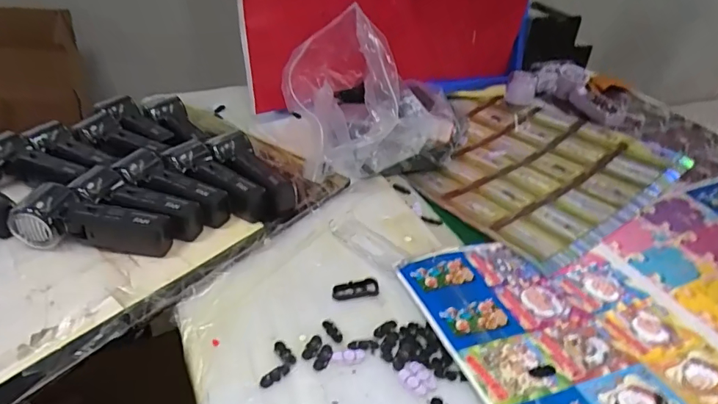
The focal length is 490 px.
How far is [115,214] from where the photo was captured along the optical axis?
1.707 ft

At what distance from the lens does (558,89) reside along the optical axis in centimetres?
102.8

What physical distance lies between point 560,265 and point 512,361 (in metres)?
0.192

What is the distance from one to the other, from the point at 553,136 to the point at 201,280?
2.184ft

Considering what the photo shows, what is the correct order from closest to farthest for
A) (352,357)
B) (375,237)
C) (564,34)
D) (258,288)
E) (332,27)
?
(352,357)
(258,288)
(375,237)
(332,27)
(564,34)

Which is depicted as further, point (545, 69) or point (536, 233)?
point (545, 69)

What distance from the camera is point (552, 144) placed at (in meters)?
0.862

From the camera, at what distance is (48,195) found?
540mm

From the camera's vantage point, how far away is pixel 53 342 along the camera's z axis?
0.448 metres

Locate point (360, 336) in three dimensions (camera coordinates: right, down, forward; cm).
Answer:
(0.2, 13.2, 47.7)

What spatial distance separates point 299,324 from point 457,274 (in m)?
0.189

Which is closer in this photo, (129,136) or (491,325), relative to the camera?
(491,325)

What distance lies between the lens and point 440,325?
1.611 feet

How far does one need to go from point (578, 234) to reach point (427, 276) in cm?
25.0

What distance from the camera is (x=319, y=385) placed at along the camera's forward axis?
432mm

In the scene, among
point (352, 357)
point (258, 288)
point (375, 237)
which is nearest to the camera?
point (352, 357)

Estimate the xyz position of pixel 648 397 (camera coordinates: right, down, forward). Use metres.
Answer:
(0.267, 0.180, 0.447)

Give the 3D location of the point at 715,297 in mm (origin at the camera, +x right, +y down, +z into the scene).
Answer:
(420, 112, 572)

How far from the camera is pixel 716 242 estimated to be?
0.643 metres

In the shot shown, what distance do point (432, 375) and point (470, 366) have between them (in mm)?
37

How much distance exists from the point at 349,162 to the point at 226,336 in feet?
0.919

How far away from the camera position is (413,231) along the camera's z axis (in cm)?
62.0

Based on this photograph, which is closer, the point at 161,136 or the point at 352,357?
the point at 352,357
